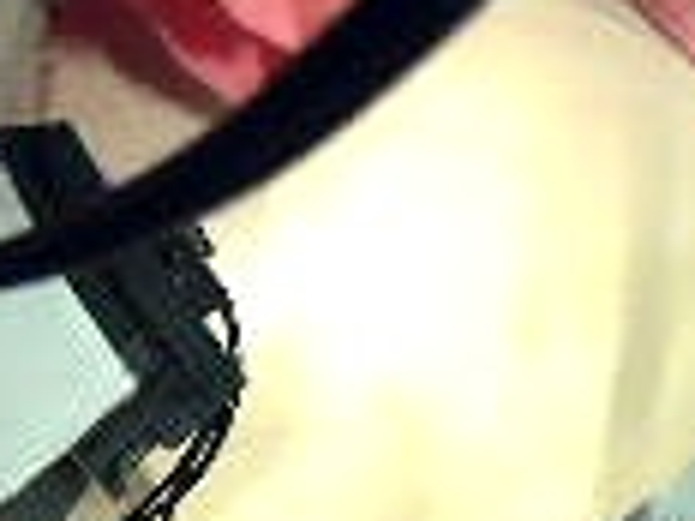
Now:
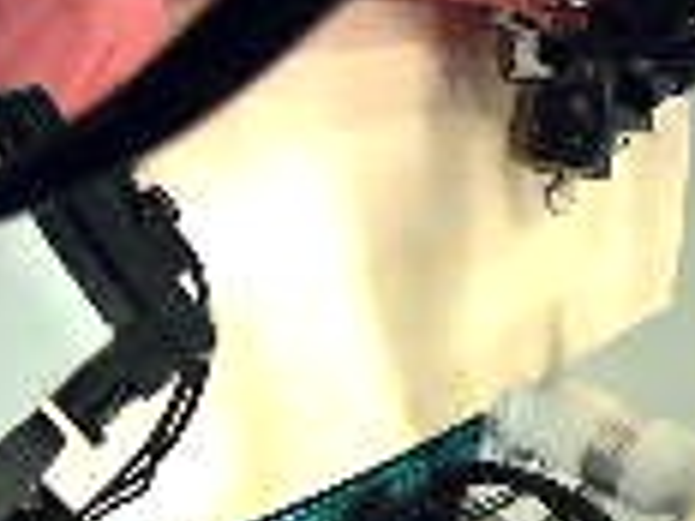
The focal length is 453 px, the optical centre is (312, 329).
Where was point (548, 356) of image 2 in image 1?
out of view
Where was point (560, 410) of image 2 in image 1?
out of view
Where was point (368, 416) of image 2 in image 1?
[554, 516]
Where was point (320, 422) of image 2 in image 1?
out of view
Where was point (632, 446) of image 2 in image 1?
out of view
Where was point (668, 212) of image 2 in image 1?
out of view
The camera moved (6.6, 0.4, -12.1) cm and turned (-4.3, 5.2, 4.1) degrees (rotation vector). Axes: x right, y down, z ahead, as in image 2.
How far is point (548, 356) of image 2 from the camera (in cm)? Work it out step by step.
In image 1: out of view, so can't triangulate
Depth by eye ≈ 44.4 cm
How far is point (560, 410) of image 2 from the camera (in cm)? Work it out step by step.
In image 1: out of view, so can't triangulate
Depth by eye ≈ 43.3 cm
